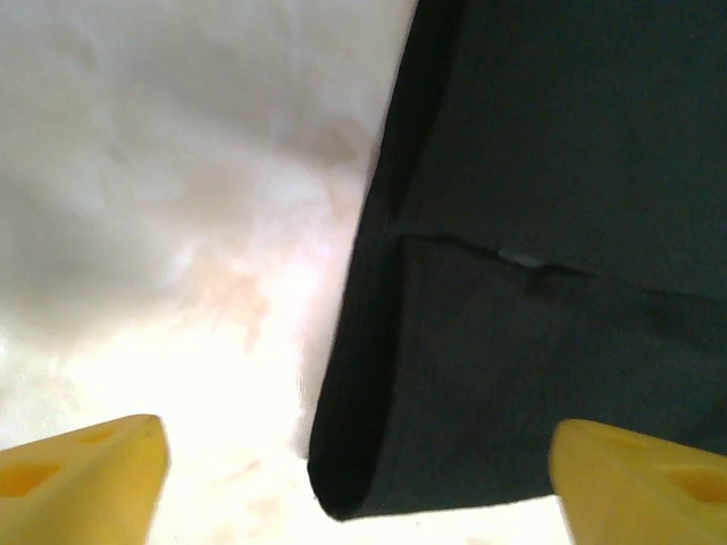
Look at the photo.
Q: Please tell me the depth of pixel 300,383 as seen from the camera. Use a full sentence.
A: Looking through the camera, pixel 300,383 is about 14.8 cm away.
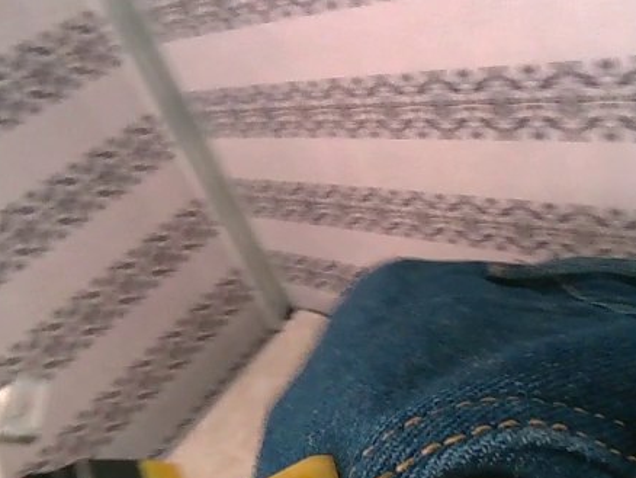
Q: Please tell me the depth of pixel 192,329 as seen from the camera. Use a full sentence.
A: Looking through the camera, pixel 192,329 is about 86.0 cm away.
